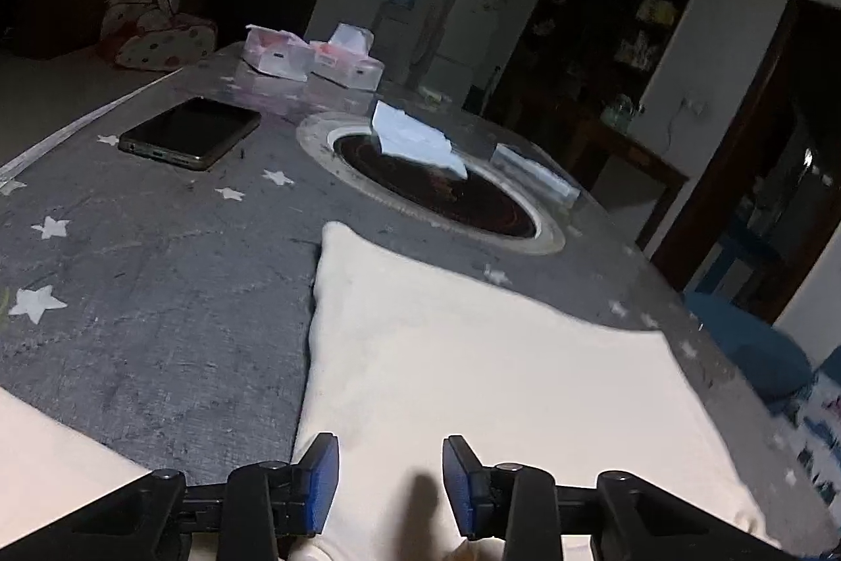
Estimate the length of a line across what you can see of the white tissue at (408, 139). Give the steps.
Real span ≈ 13.1 cm
Opposite edges: (372, 123), (465, 166)
Span in the image = √((465 − 372)² + (166 − 123)²) = 102 px
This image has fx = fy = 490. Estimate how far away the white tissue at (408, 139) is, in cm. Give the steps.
Distance = focal length × real span ÷ span in the image = 490 × 13.1 ÷ 102 = 62.9 cm
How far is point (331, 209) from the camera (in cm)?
34.9
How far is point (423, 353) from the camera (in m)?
0.24
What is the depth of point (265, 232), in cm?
29.0
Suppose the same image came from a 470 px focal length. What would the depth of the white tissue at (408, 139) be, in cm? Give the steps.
Distance = focal length × real span ÷ span in the image = 470 × 13.1 ÷ 102 = 60.4 cm
